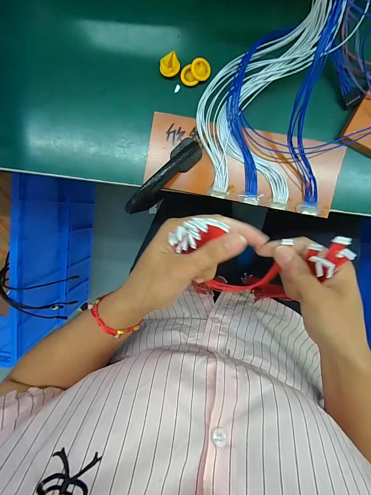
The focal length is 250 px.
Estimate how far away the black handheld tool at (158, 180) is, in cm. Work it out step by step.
Edge pixels: (199, 141), (128, 213)
Actual size across the view ≈ 10.2 cm
Size in pixels = √((199 − 128)² + (213 − 141)²) = 101 px
Depth = focal length × actual size ÷ size in pixels = 250 × 10.2 ÷ 101 = 25.2 cm
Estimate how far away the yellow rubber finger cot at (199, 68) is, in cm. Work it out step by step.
Edge pixels: (200, 57), (200, 82)
Actual size across the view ≈ 2.5 cm
Size in pixels = 82 − 57 = 25 px
Depth = focal length × actual size ÷ size in pixels = 250 × 2.5 ÷ 25 = 25.0 cm
